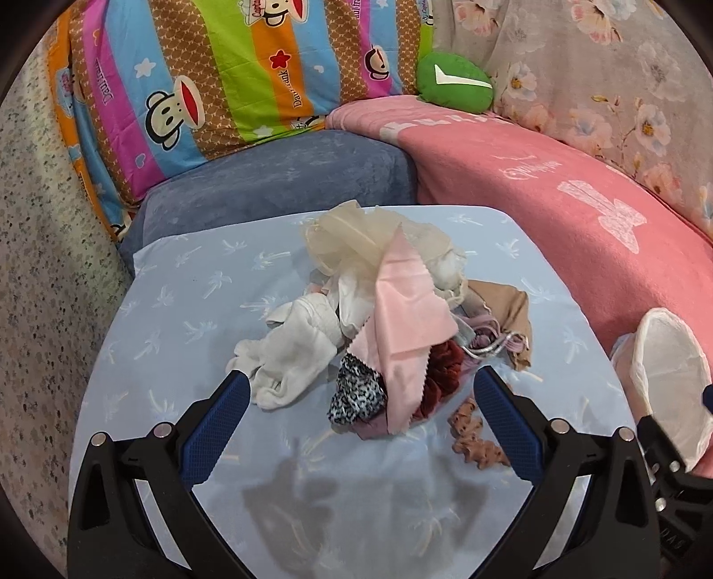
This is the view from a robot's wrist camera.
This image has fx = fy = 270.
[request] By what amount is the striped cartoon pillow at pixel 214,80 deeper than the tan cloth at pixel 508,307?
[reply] Roughly 27.5 centimeters.
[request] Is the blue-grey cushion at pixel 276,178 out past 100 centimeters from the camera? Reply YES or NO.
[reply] NO.
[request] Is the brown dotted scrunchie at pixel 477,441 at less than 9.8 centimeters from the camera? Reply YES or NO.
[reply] NO.
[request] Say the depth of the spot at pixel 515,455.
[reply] Roughly 6.9 centimeters.
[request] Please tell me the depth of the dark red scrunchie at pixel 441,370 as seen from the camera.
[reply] Roughly 19.7 centimeters.
